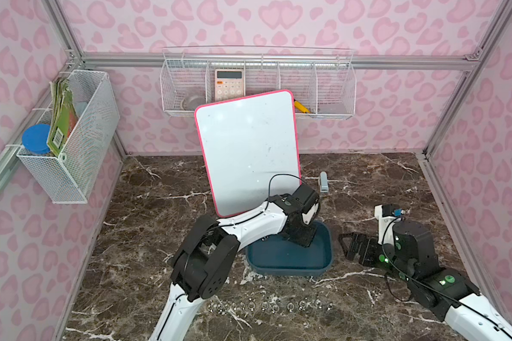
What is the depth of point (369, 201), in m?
1.09
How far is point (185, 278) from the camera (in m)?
0.58
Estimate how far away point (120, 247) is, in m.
0.99
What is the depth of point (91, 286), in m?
0.91
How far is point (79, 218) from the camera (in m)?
1.00
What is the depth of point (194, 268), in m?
0.57
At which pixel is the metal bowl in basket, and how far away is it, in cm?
(189, 103), 94.7 cm
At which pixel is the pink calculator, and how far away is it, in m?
(229, 83), 0.961 m
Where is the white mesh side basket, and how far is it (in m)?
(70, 177), 0.742 m
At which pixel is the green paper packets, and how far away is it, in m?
(68, 121), 0.747 m
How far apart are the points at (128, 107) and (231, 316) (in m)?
0.78
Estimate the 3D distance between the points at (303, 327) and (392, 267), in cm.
31.2
